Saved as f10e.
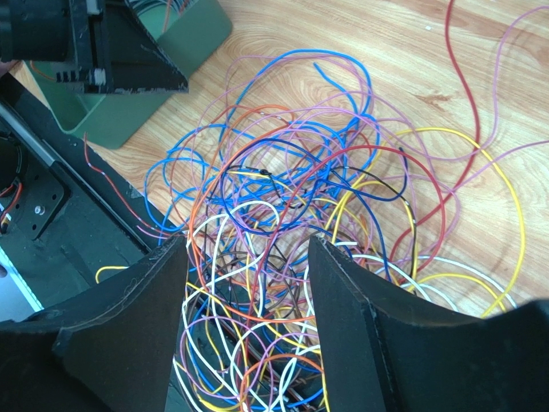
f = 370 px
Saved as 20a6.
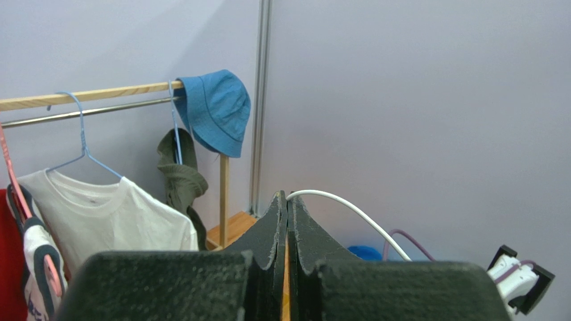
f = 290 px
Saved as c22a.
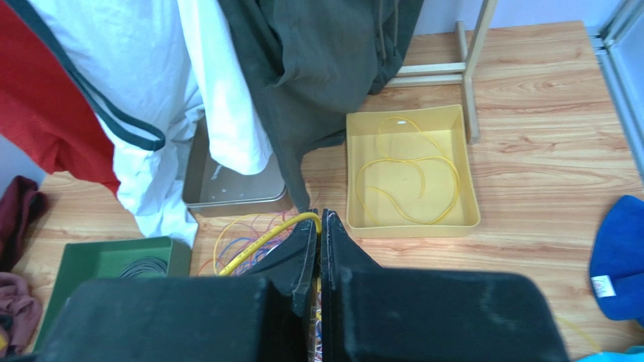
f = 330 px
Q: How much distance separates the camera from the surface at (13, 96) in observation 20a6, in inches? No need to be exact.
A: 21 inches from the camera.
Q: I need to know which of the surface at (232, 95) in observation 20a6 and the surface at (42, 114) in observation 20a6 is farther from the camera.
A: The surface at (232, 95) in observation 20a6 is further away.
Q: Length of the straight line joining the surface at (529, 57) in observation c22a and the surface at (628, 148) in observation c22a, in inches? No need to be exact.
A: 9 inches or so.
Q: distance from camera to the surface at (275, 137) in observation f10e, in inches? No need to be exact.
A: Around 12 inches.
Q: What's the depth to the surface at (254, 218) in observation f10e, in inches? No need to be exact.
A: Its depth is about 12 inches.
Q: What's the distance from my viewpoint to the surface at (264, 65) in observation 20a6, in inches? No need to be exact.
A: It's about 39 inches away.
